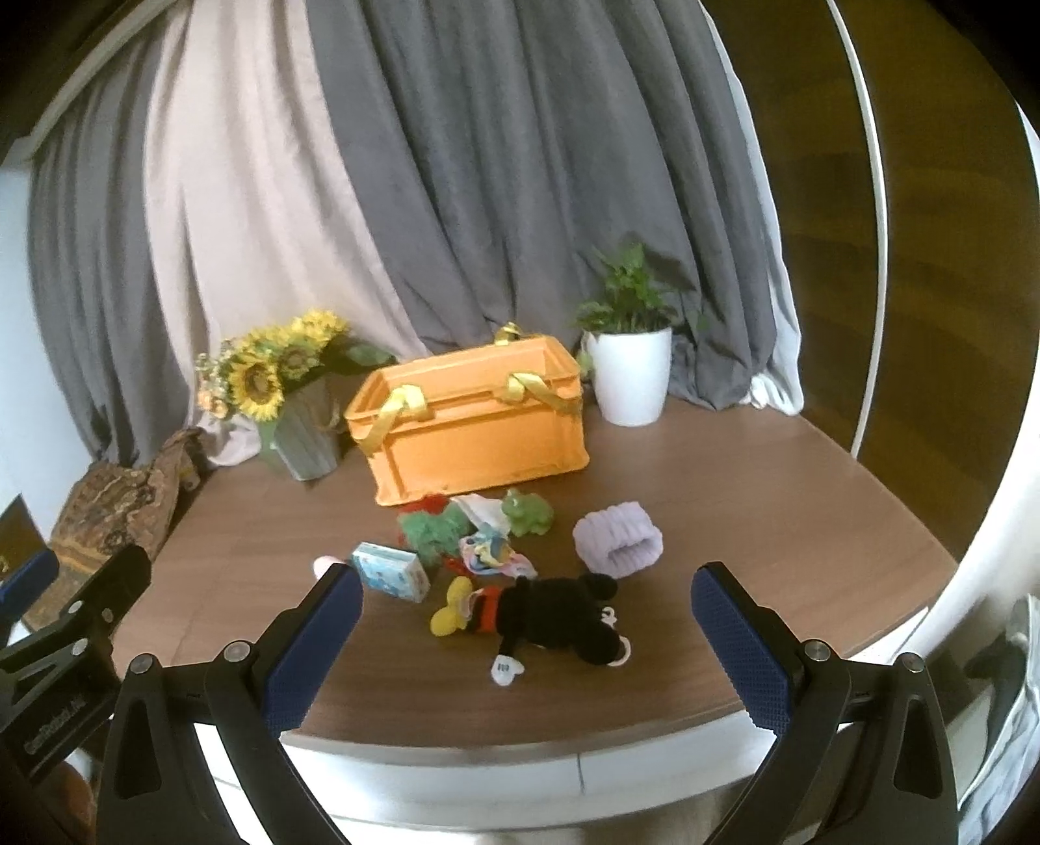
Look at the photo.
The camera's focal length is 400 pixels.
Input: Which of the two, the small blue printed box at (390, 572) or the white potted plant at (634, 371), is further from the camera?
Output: white potted plant
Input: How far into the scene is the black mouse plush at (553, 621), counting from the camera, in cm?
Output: 29.1
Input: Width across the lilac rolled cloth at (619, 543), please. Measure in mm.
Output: 79
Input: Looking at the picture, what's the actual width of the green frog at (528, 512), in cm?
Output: 5.6
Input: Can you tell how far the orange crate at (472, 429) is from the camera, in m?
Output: 0.477
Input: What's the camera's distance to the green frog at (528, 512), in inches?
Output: 16.7
